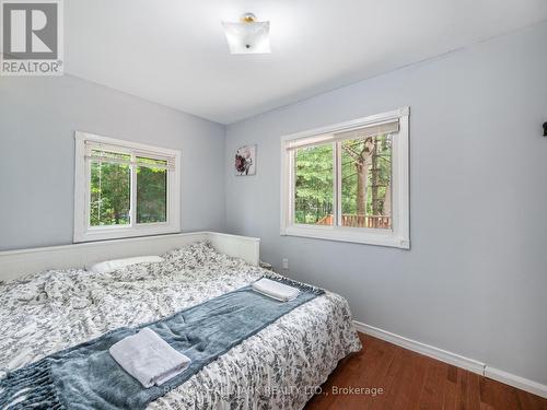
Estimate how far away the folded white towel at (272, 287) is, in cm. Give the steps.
Edges: (253, 282), (296, 297)
True size ≈ 36.8 cm
Size in the image = sqrt((296 - 253)^2 + (297 - 282)^2) = 46 px
Focal length ≈ 240 px
Distance = focal length * true size / size in the image = 240 * 36.8 / 46 = 192.0 cm
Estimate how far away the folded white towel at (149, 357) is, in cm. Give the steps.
Edges: (124, 338), (172, 377)
True size ≈ 28.9 cm
Size in the image = sqrt((172 - 124)^2 + (377 - 338)^2) = 62 px
Distance = focal length * true size / size in the image = 240 * 28.9 / 62 = 111.9 cm
